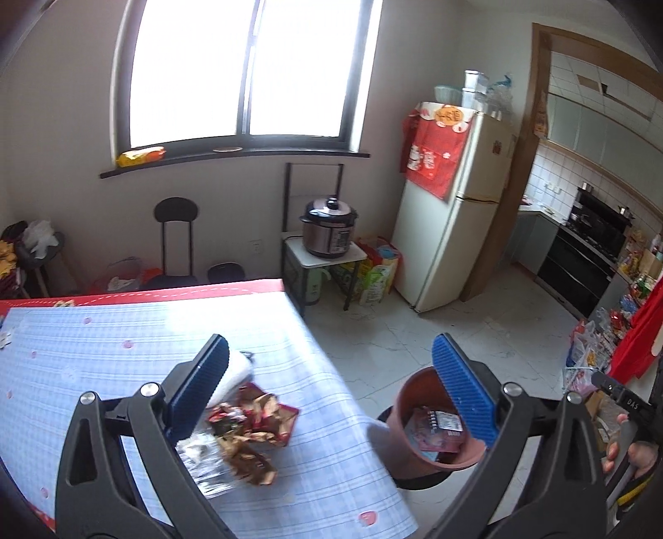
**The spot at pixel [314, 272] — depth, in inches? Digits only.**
60.8

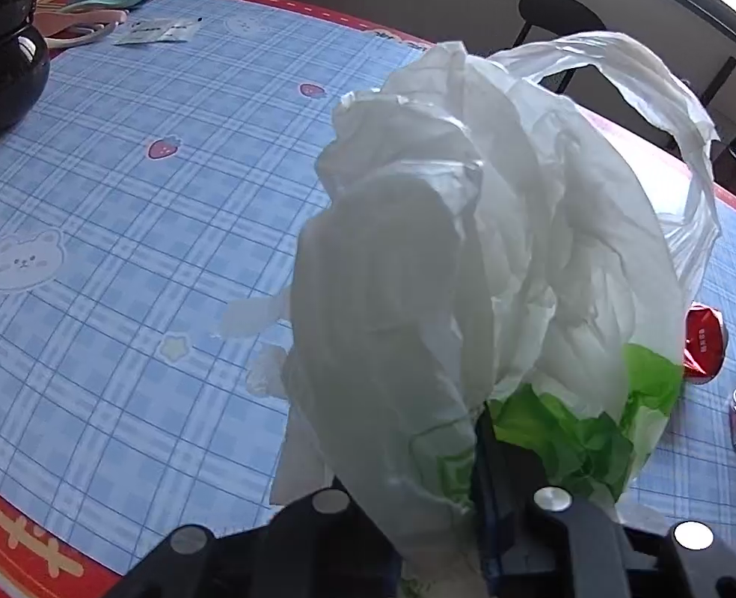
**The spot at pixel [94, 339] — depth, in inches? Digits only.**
9.2

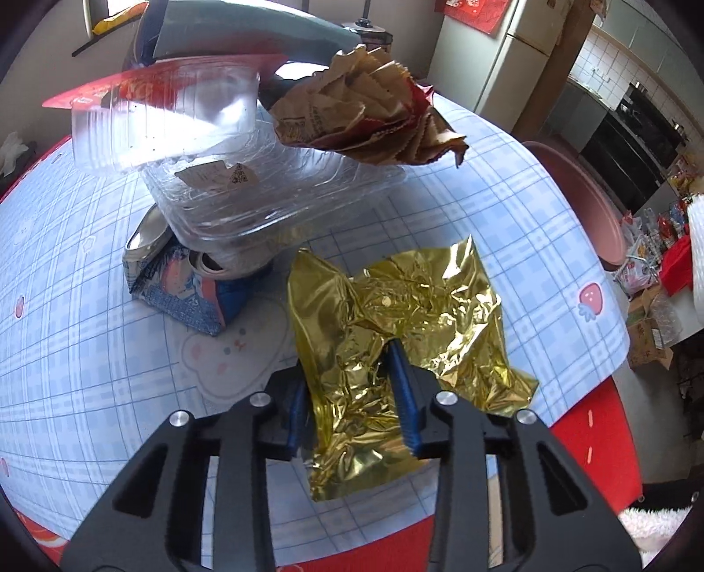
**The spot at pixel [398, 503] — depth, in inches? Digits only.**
4.0

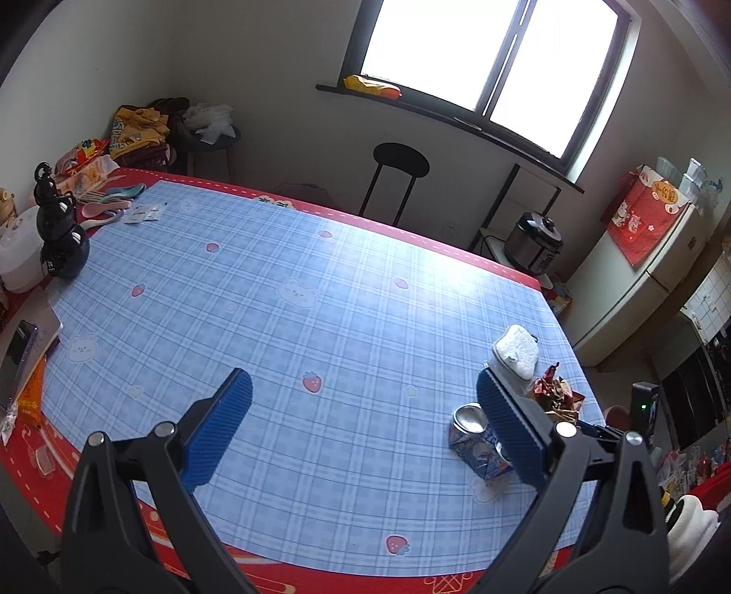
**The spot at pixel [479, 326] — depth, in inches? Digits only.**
19.5

